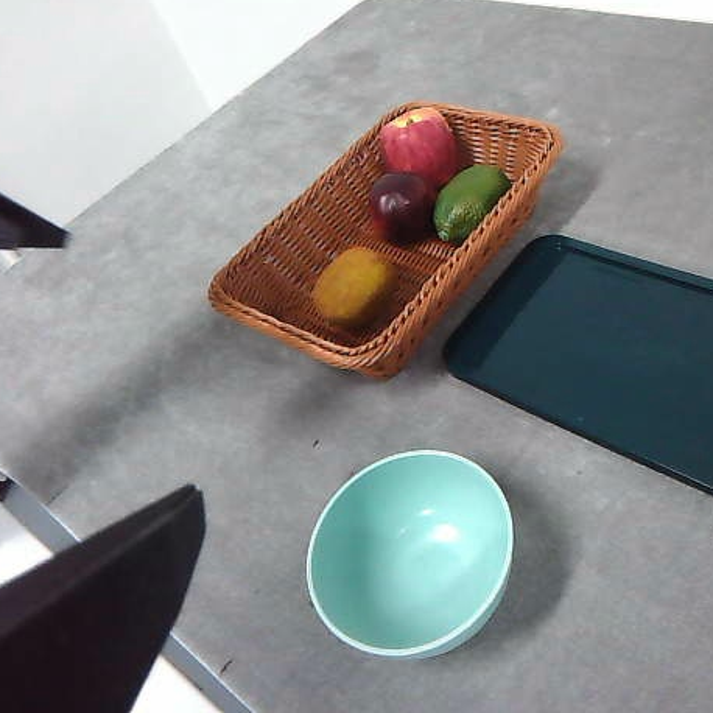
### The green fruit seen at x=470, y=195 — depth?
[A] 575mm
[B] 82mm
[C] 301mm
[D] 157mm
A

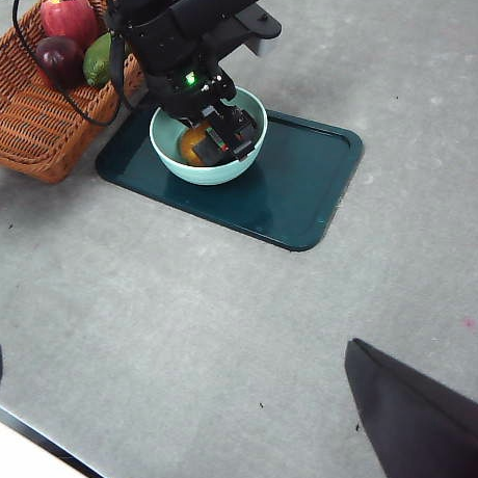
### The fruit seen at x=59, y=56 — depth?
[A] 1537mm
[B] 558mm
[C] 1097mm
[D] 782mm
B

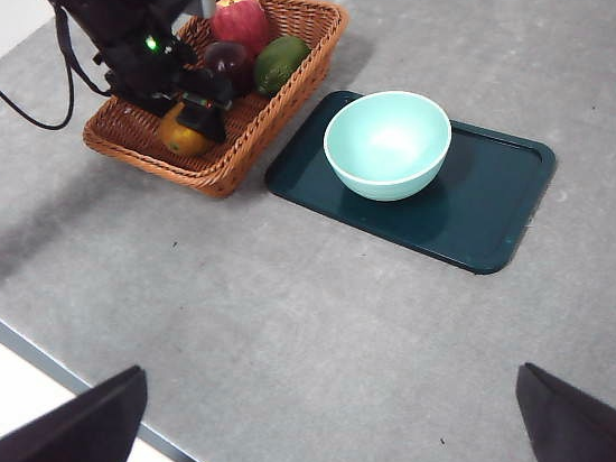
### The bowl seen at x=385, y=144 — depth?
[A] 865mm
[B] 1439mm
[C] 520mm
C

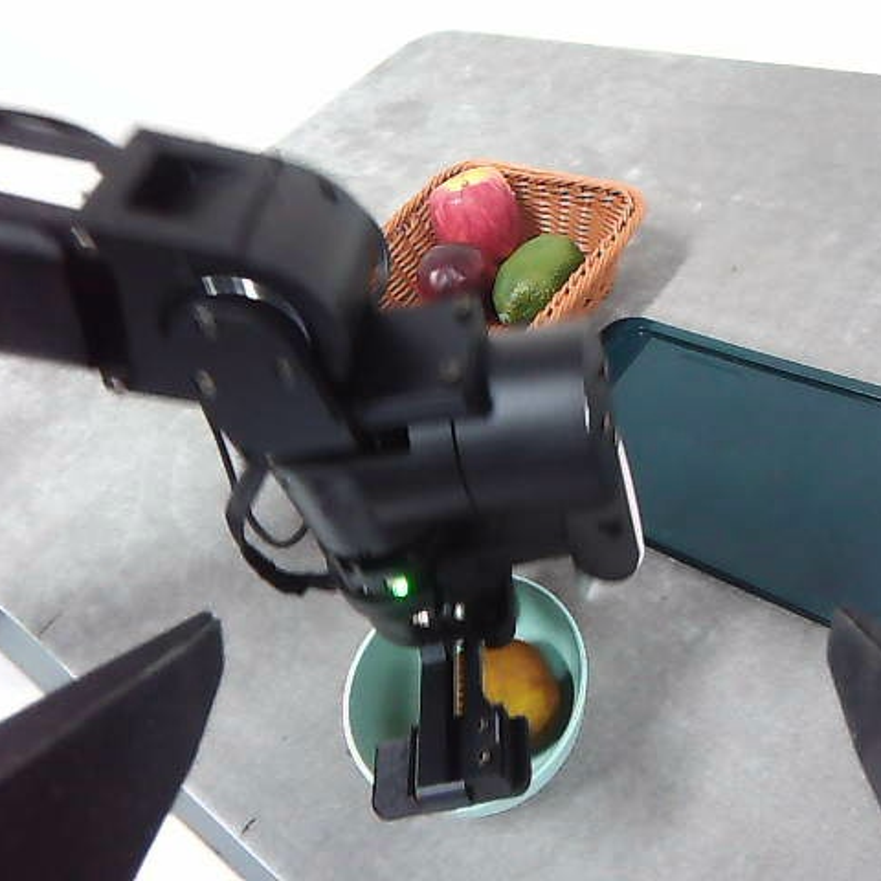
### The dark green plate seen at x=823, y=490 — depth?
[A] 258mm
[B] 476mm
B

